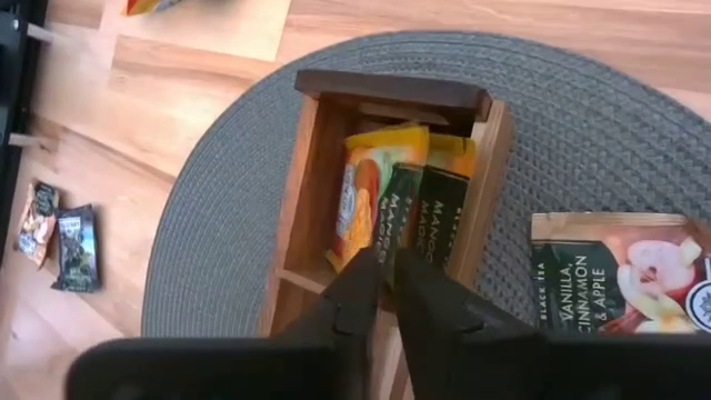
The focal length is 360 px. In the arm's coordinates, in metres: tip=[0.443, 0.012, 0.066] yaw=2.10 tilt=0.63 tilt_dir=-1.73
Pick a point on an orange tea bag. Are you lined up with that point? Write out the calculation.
Orange tea bag: at (372, 190)
Going straight down, the gripper lands at: (448, 245)
Error right in the image ≈ -0.014 m
Error up in the image ≈ 0.023 m
Image right, in the arm's axes = (cos(yaw), sin(yaw)) = (cos(2.10), sin(2.10)) = (-0.505, 0.863)
Image up, in the arm's axes = (-sin(yaw), cos(yaw)) = (-0.863, -0.505)
Move = error right * image right + error up * image up = -0.014 * (-0.505, 0.863) + 0.023 * (-0.863, -0.505) = (-0.013, -0.024) m
Goal = tip + move = (0.443, 0.012) + (-0.013, -0.024) = (0.430, -0.012) m
Distance to move = sqrt((-0.013)^2 + (-0.024)^2) = 0.027 m
Lined up (within 0.02 m)? 0.027 >= 0.02, so no
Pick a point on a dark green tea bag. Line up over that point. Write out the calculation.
Dark green tea bag: at (397, 217)
Going straight down, the gripper lands at: (448, 245)
Error right in the image ≈ -0.001 m
Error up in the image ≈ 0.014 m
Image right, in the arm's axes = (cos(yaw), sin(yaw)) = (cos(2.10), sin(2.10)) = (-0.505, 0.863)
Image up, in the arm's axes = (-sin(yaw), cos(yaw)) = (-0.863, -0.505)
Move = error right * image right + error up * image up = -0.001 * (-0.505, 0.863) + 0.014 * (-0.863, -0.505) = (-0.012, -0.008) m
Goal = tip + move = (0.443, 0.012) + (-0.012, -0.008) = (0.431, 0.004) m
Distance to move = sqrt((-0.012)^2 + (-0.008)^2) = 0.014 m
Lined up before moving (within 0.02 m)? 0.014 < 0.02, so yes
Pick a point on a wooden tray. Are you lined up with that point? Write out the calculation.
Wooden tray: at (306, 167)
Going straight down, the gripper lands at: (448, 245)
Error right in the image ≈ -0.047 m
Error up in the image ≈ 0.034 m
Image right, in the arm's axes = (cos(yaw), sin(yaw)) = (cos(2.10), sin(2.10)) = (-0.505, 0.863)
Image up, in the arm's axes = (-sin(yaw), cos(yaw)) = (-0.863, -0.505)
Move = error right * image right + error up * image up = -0.047 * (-0.505, 0.863) + 0.034 * (-0.863, -0.505) = (-0.006, -0.058) m
Goal = tip + move = (0.443, 0.012) + (-0.006, -0.058) = (0.437, -0.046) m
Distance to move = sqrt((-0.006)^2 + (-0.058)^2) = 0.058 m
Lined up (within 0.02 m)? 0.058 >= 0.02, so no
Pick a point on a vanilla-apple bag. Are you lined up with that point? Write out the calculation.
Vanilla-apple bag: at (617, 272)
Going straight down, the gripper lands at: (448, 245)
Error right in the image ≈ 0.065 m
Error up in the image ≈ -0.007 m
Image right, in the arm's axes = (cos(yaw), sin(yaw)) = (cos(2.10), sin(2.10)) = (-0.505, 0.863)
Image up, in the arm's axes = (-sin(yaw), cos(yaw)) = (-0.863, -0.505)
Move = error right * image right + error up * image up = 0.065 * (-0.505, 0.863) + (-0.007) * (-0.863, -0.505) = (-0.027, 0.060) m
Goal = tip + move = (0.443, 0.012) + (-0.027, 0.060) = (0.416, 0.072) m
Distance to move = sqrt((-0.027)^2 + 0.060^2) = 0.066 m
Lined up (within 0.02 m)? 0.066 >= 0.02, so no
